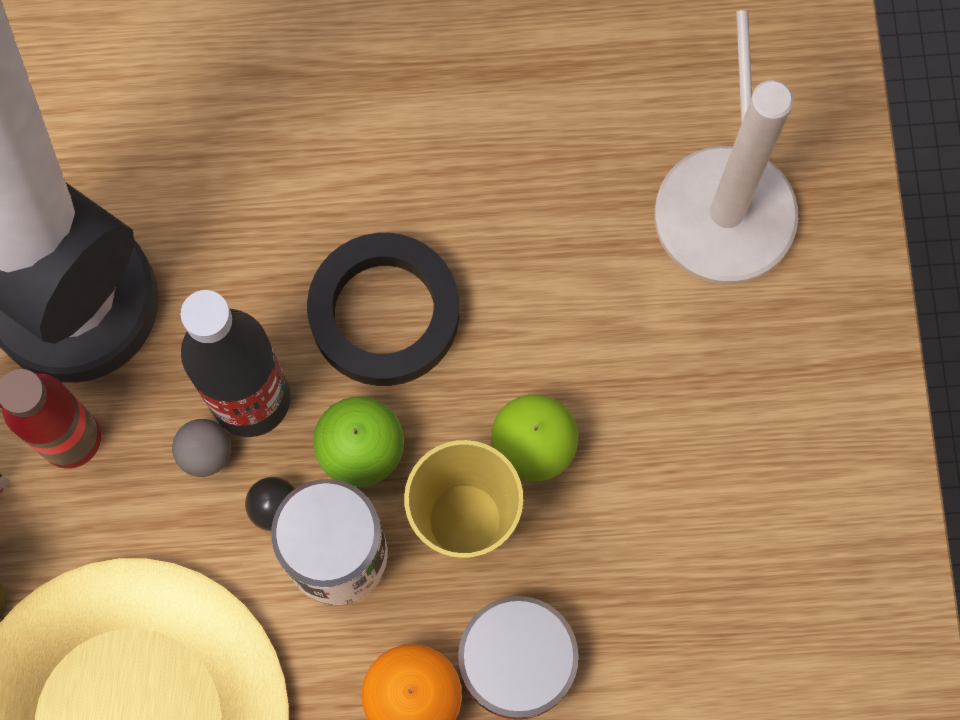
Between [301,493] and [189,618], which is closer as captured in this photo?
[301,493]

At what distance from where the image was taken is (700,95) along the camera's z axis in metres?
1.40

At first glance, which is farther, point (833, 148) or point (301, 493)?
point (833, 148)

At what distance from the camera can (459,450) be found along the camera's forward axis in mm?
1245

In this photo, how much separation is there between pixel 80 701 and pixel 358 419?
285 mm

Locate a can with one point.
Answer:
[518, 657]

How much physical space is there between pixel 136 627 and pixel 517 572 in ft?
0.92

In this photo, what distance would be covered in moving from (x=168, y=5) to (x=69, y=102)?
0.365 feet

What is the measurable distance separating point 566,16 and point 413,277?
24.8cm

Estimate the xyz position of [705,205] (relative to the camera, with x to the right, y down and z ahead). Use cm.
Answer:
(17.2, -11.8, 136.3)

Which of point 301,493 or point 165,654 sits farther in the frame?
point 165,654

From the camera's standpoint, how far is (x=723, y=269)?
4.431ft

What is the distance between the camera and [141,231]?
1373 millimetres

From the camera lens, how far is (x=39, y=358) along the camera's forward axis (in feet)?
4.30

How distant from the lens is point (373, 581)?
4.174 ft

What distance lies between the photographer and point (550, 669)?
4.116ft

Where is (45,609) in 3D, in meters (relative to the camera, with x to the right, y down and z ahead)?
(-0.314, 0.180, 1.286)

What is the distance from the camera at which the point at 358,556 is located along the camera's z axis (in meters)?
1.20
